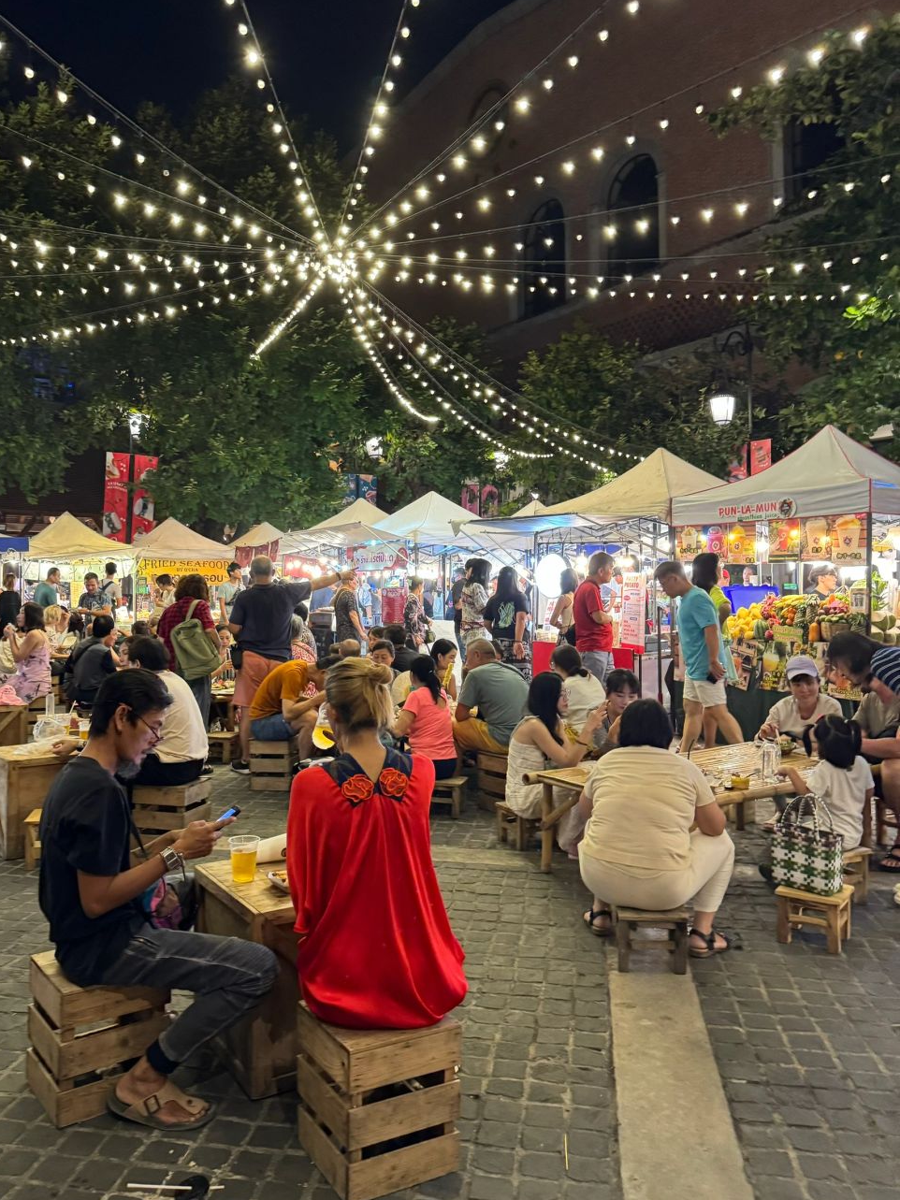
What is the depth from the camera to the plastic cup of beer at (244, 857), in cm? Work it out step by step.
Edges: (243, 836), (243, 884)
Physical size parallel to the image plane ≈ 19.2 cm
Size in the image = 884 - 836 = 48 px
Focal length ≈ 870 px
Depth = focal length × physical size / size in the image = 870 × 19.2 / 48 = 348.0 cm
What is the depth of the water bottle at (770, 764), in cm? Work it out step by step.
Edges: (770, 740), (771, 782)
Physical size parallel to the image plane ≈ 25.9 cm
Size in the image = √((771 - 770)² + (782 - 740)²) = 42 px
Depth = focal length × physical size / size in the image = 870 × 25.9 / 42 = 536.5 cm
